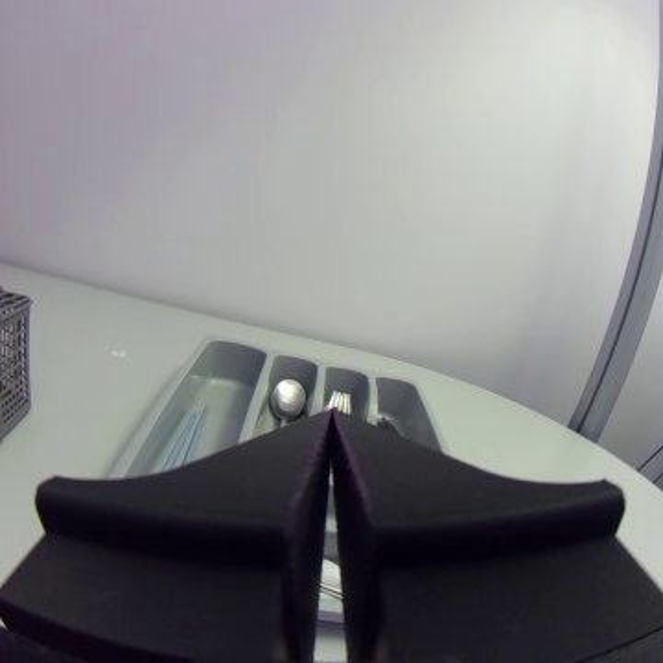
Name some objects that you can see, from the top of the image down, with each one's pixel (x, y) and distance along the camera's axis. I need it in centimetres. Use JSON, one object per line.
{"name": "silver spoon", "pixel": [288, 400], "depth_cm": 48.6}
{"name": "gray cutlery tray", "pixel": [218, 402], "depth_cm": 48.0}

